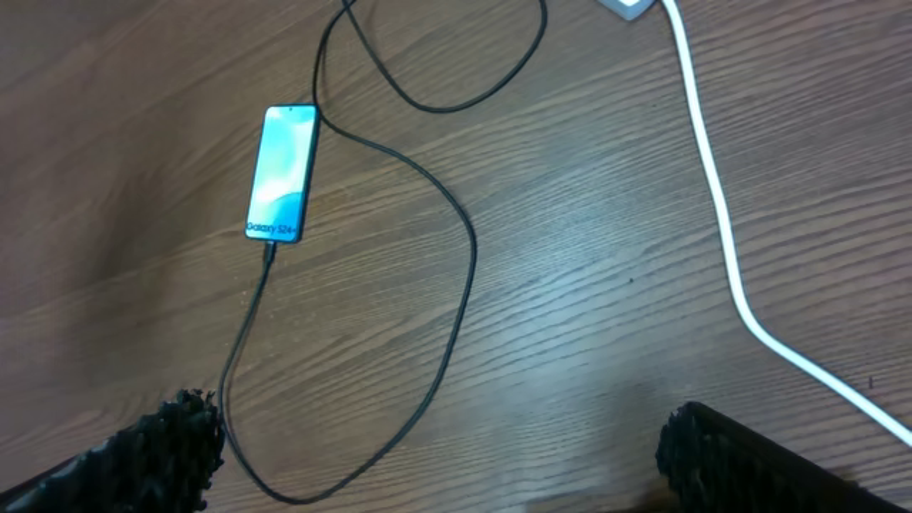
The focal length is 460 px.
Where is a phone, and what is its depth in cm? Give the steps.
Position in the image: (292, 120)
Opposite edges: (271, 240), (294, 104)
Size in pixels = sqrt((294 - 271)^2 + (240 - 104)^2) = 138 px
Real size: about 15.8 cm
Distance from the camera = focal length * real size / size in pixels = 460 * 15.8 / 138 = 52.7 cm
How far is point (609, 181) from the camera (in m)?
0.408
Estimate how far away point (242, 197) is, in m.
0.547
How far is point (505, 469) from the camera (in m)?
0.408
